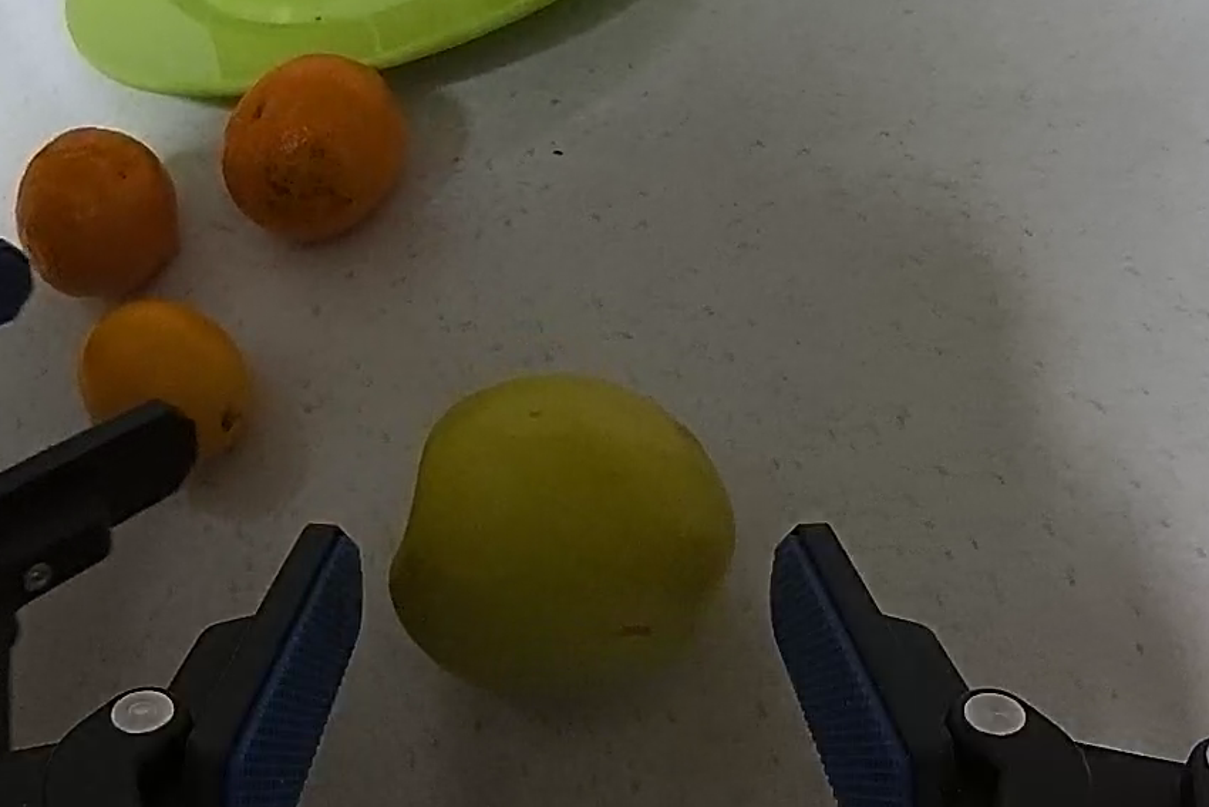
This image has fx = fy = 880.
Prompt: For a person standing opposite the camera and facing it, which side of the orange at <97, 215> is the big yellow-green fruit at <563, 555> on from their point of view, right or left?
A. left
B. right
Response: A

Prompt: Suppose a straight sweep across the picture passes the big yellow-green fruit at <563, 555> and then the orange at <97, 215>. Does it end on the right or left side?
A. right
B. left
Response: B

